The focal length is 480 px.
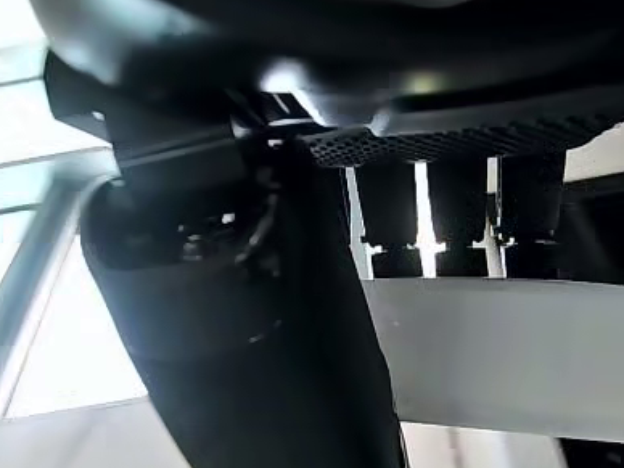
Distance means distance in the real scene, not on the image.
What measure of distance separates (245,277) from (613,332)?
90 mm

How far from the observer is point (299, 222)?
2.36 inches

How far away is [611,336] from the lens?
10.1 cm

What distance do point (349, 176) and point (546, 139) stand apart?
0.05 meters

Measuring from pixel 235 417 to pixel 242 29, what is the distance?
0.05 metres

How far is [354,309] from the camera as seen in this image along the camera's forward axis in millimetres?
68

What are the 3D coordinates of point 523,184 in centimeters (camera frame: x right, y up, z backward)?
(5.2, 1.2, -11.5)

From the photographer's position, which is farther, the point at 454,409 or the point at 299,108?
the point at 454,409

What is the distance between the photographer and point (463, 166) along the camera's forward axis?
0.373 ft

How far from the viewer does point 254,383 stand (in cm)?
6.2

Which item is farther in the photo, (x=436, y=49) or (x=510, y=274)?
(x=510, y=274)

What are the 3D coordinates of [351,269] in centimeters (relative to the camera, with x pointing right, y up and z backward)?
(0.6, -0.5, -6.9)

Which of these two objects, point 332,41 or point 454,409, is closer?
point 332,41

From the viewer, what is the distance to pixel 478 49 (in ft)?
0.16

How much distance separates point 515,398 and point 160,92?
0.10 metres

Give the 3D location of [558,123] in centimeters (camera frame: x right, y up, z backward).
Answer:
(3.5, 1.6, -6.7)

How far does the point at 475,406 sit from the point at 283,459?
0.191 feet

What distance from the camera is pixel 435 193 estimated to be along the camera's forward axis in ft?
0.40

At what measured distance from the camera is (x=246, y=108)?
0.190 feet

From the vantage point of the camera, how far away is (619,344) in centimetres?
10.0

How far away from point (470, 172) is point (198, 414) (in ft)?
0.27
